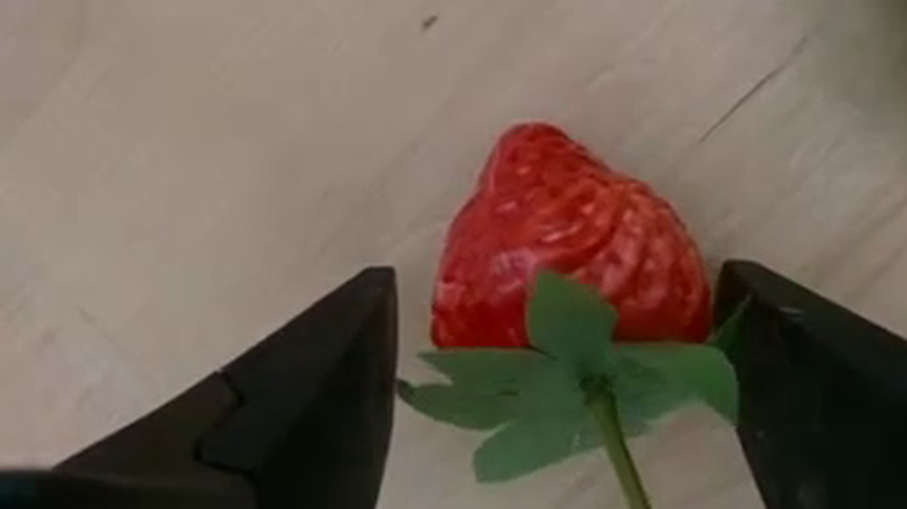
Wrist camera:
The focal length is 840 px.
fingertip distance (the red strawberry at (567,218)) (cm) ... 2.7
